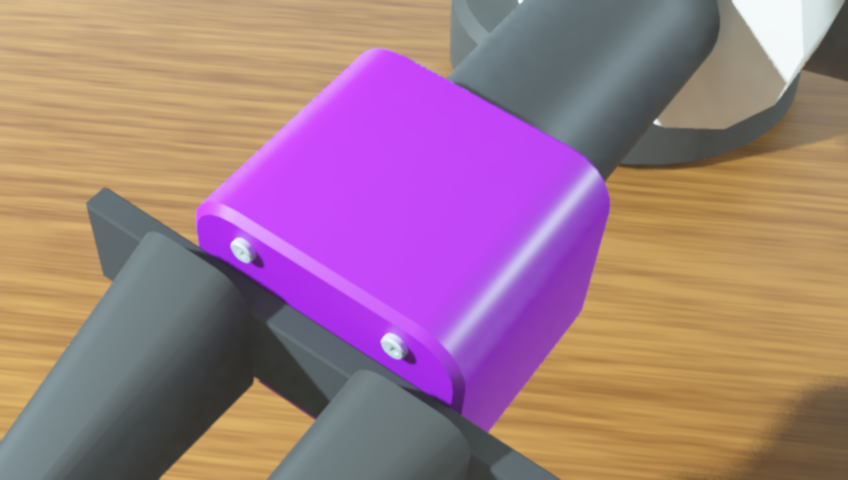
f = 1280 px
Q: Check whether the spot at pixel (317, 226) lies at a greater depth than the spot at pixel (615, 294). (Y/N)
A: N.
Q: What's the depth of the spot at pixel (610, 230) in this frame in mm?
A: 440 millimetres.
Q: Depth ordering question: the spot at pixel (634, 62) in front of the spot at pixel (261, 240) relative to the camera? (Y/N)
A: N.
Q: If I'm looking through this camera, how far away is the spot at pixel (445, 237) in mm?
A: 229 millimetres.
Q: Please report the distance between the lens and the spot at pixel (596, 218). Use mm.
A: 244 millimetres.
